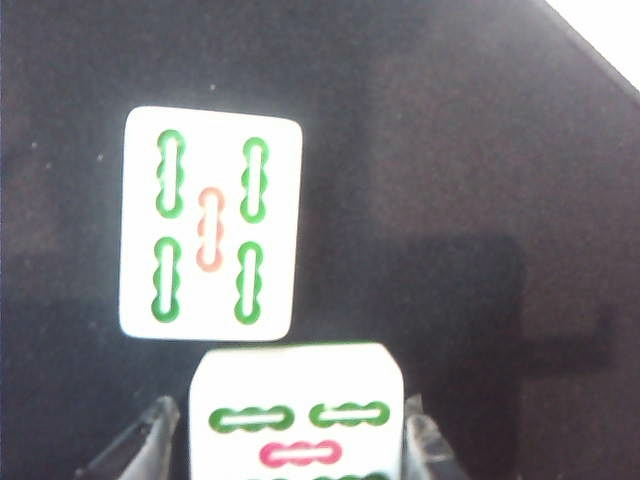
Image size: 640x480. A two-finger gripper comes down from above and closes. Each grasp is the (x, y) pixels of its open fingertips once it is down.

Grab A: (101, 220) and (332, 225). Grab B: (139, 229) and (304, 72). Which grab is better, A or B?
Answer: A

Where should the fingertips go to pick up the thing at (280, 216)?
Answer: [[90, 221], [341, 230]]

